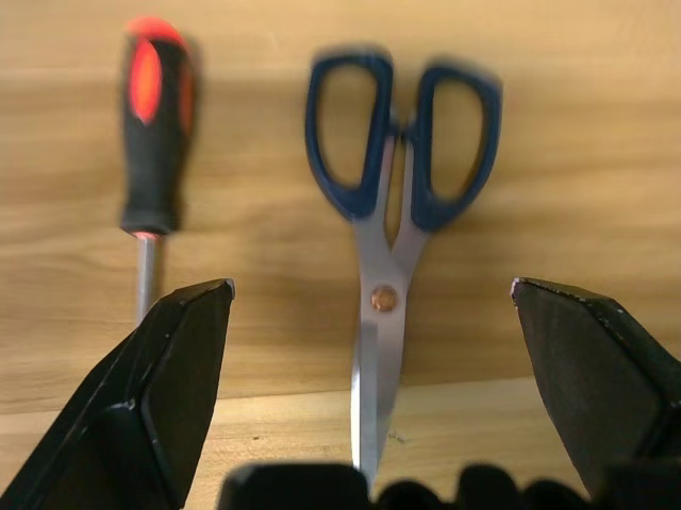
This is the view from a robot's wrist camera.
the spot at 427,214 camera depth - 152mm
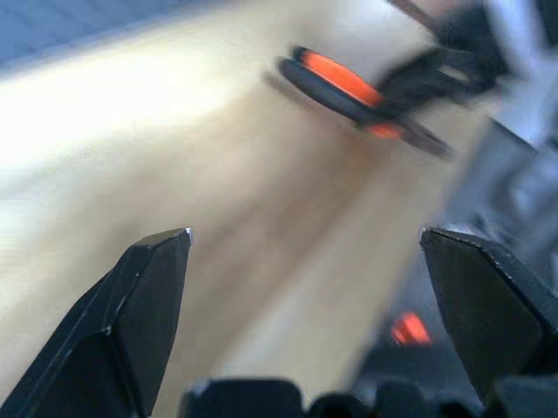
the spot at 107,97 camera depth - 240mm
